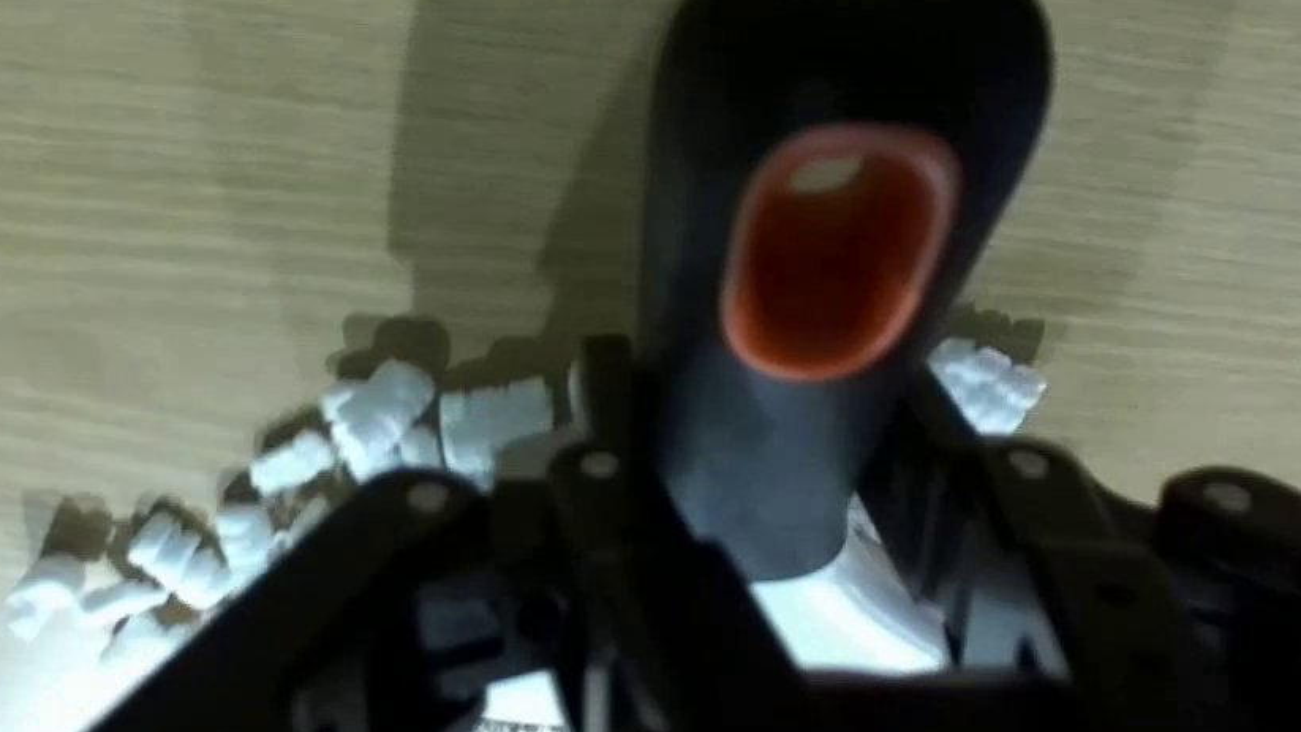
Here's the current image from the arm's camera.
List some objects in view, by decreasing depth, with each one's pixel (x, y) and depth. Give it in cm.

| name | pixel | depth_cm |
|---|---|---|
| small white plastic piece | [207, 579] | 35.6 |
| small white plastic piece | [109, 604] | 35.5 |
| small white plastic piece | [162, 547] | 35.1 |
| small white plastic piece | [56, 582] | 34.8 |
| small white plastic piece | [245, 533] | 34.5 |
| small white plastic piece | [297, 462] | 33.7 |
| small white plastic piece | [377, 415] | 32.9 |
| small white plastic piece | [476, 426] | 32.7 |
| small white plastic piece | [995, 394] | 31.3 |

